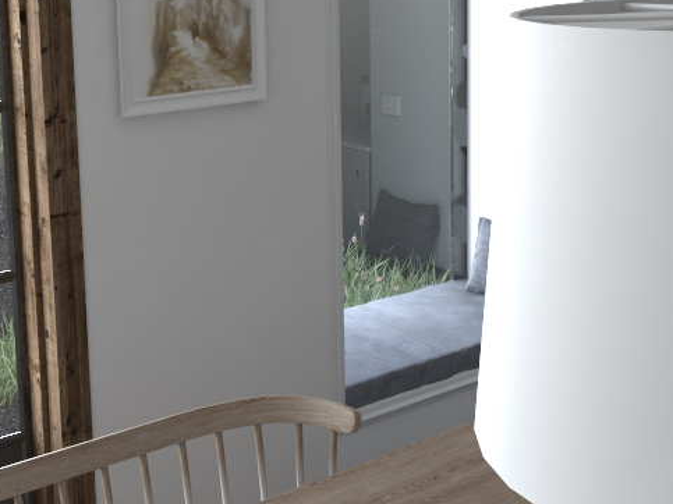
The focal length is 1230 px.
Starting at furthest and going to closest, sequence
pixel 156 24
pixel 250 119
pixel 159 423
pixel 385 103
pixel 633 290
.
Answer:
pixel 385 103, pixel 250 119, pixel 156 24, pixel 159 423, pixel 633 290

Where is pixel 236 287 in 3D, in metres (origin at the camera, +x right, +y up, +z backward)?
(-0.27, -0.09, -3.44)

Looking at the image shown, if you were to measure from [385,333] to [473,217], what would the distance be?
78cm

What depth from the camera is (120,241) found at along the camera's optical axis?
3.20 m

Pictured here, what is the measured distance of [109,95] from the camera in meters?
3.09

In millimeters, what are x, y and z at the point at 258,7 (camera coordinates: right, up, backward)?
(-211, 654, -3265)

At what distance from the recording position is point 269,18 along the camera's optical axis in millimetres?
3320

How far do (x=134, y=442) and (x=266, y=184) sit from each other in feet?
4.05

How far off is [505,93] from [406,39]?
12.0ft

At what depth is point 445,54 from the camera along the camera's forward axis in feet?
14.9

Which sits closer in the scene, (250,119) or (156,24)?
(156,24)

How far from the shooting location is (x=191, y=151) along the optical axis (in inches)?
129

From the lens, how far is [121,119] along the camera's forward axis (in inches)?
123

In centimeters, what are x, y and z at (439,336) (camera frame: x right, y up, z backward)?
(35, -28, -416)

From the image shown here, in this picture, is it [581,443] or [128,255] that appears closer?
[581,443]

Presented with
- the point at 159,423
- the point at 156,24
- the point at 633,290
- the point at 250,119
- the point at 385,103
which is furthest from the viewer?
the point at 385,103

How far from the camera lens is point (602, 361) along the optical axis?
2.30 ft

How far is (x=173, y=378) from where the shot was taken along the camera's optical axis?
338cm

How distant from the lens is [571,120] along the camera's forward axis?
70 centimetres

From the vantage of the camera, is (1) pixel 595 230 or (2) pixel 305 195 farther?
(2) pixel 305 195

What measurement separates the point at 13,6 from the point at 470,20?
203 centimetres

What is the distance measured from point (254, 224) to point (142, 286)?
361 millimetres

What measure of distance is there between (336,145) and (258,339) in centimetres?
59
